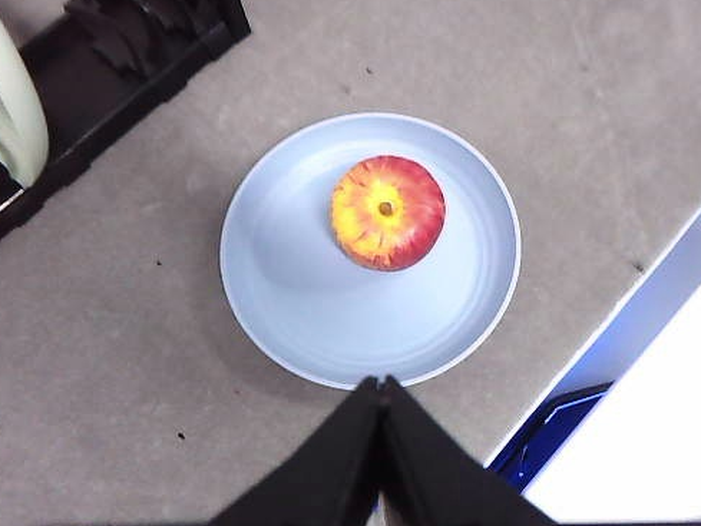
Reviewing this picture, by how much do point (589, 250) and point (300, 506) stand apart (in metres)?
0.39

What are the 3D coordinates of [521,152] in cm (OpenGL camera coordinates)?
(12.4, 8.0, -46.9)

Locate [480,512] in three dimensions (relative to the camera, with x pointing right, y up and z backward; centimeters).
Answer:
(1.6, -3.0, -7.9)

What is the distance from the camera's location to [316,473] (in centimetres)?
9.0

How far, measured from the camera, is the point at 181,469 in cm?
41.4

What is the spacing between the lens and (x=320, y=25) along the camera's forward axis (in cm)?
52.7

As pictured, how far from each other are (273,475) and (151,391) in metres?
0.37

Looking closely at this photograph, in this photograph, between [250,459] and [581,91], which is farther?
[581,91]

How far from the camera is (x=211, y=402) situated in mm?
428

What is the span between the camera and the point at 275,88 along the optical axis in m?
0.51

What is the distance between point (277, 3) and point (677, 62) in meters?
0.32

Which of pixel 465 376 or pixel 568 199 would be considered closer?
pixel 465 376

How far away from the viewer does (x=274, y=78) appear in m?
0.51

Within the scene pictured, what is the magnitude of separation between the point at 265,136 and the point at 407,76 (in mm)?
118

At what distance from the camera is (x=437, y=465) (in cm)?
9.1

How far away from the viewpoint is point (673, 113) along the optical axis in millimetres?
466

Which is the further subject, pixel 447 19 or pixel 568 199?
pixel 447 19

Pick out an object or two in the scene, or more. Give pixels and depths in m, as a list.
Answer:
- black plate rack (126,50): 0.511 m
- blue plate (298,294): 0.437 m
- red apple (386,212): 0.396 m
